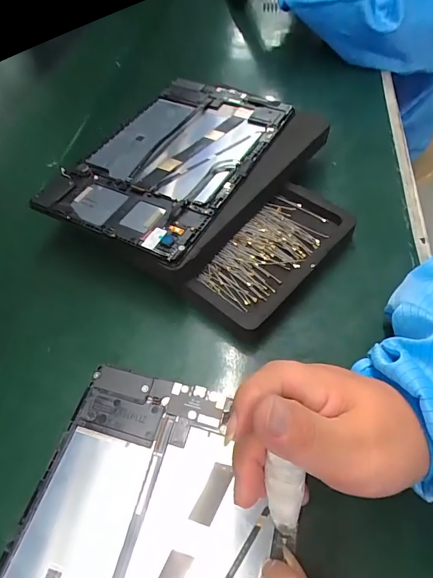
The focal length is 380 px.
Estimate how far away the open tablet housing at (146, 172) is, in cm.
36.6
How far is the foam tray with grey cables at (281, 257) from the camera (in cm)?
32.9
